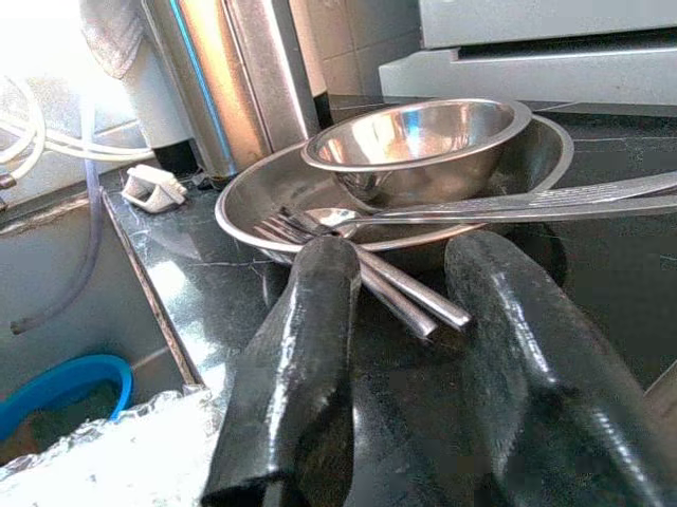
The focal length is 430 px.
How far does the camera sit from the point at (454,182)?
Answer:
18.9 cm.
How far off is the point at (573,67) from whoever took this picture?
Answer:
38.0 cm.
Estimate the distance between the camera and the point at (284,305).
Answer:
7.0 cm.
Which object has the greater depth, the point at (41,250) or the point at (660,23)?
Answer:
The point at (41,250).
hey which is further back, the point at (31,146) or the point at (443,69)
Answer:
The point at (443,69).
